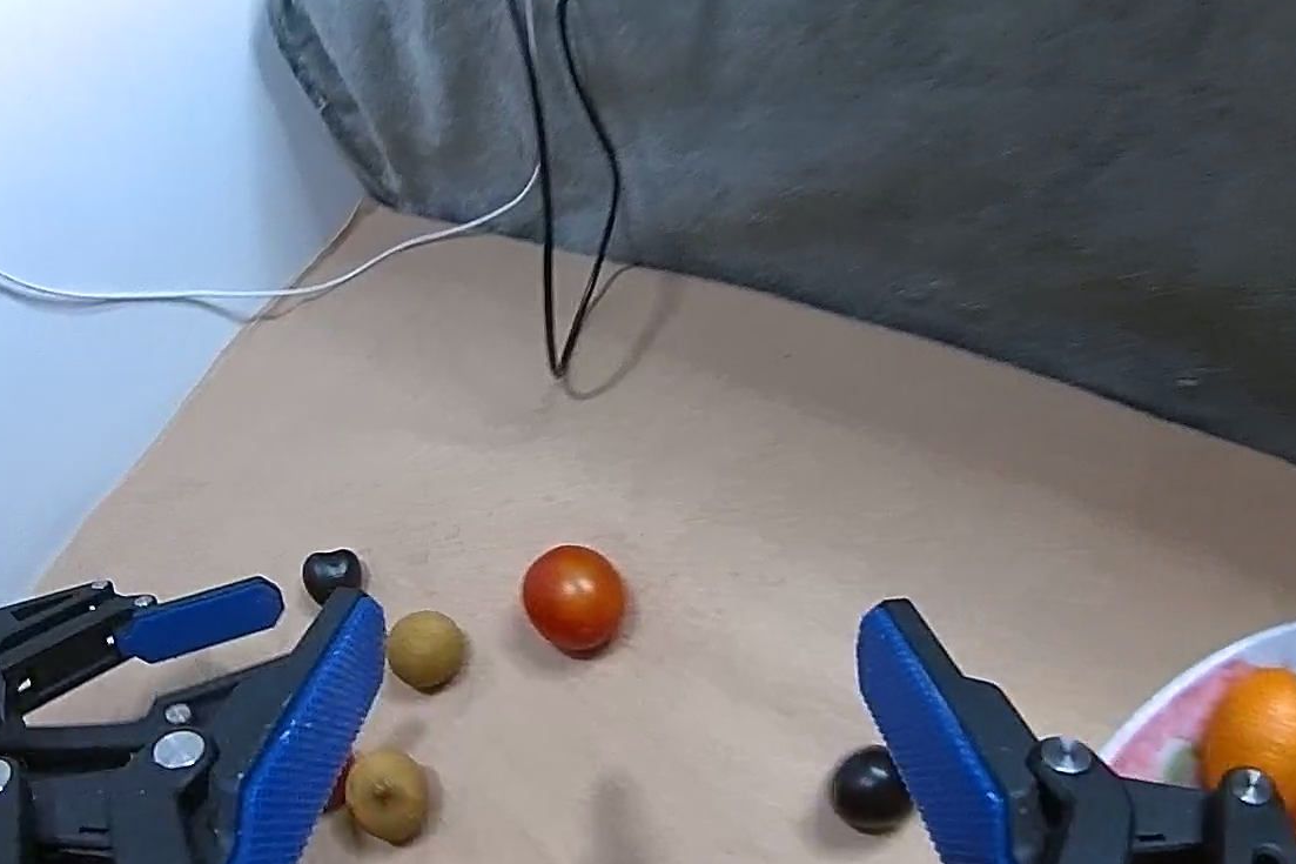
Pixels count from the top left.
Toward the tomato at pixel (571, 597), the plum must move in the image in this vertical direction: up.
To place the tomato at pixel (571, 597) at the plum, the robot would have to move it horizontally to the right in the image.
